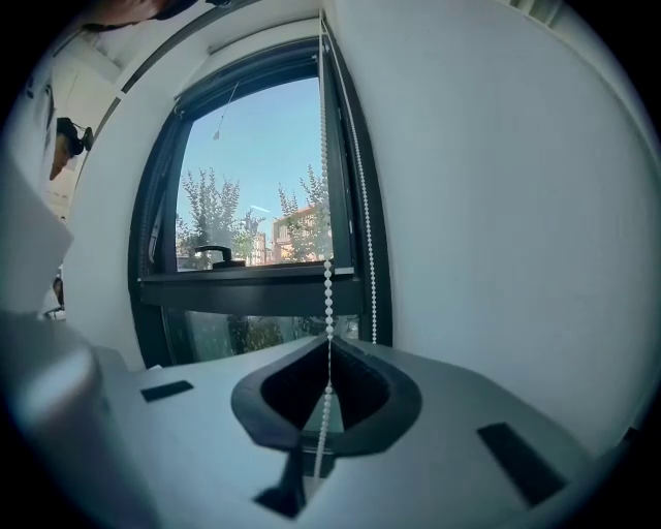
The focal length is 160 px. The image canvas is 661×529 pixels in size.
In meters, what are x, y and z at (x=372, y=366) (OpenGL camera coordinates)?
(0.020, -0.051, -0.067)

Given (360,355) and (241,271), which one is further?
(241,271)

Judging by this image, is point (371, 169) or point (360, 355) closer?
point (360, 355)

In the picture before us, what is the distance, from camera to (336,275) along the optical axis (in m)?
0.272

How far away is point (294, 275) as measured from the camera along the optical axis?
264 mm

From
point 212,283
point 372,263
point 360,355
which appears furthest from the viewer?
point 212,283

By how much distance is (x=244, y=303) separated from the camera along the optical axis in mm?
286

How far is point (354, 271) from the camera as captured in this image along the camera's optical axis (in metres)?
0.257

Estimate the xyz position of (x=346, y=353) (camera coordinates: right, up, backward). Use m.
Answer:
(0.009, -0.054, -0.083)

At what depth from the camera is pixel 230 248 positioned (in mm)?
396

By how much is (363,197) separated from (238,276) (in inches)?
10.46

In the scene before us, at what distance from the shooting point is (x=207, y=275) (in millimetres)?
285

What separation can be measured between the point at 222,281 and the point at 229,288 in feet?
0.072

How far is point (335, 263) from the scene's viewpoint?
257mm

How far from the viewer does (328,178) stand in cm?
27.0

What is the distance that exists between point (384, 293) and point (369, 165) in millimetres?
198

